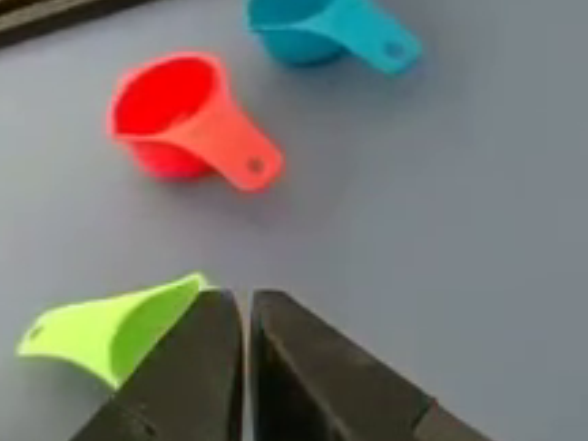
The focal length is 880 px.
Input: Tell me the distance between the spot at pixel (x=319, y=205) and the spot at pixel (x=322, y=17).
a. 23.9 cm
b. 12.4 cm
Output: b. 12.4 cm
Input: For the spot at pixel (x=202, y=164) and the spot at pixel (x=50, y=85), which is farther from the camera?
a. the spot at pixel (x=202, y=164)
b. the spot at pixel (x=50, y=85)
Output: b. the spot at pixel (x=50, y=85)
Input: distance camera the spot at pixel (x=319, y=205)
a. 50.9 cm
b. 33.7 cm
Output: a. 50.9 cm
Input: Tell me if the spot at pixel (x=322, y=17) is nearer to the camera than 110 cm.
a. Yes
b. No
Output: a. Yes
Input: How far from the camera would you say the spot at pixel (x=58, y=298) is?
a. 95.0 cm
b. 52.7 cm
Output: b. 52.7 cm
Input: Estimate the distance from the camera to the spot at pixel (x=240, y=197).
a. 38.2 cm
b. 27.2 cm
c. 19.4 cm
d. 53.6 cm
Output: d. 53.6 cm
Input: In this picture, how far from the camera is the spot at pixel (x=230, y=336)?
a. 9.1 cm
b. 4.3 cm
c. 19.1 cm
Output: a. 9.1 cm
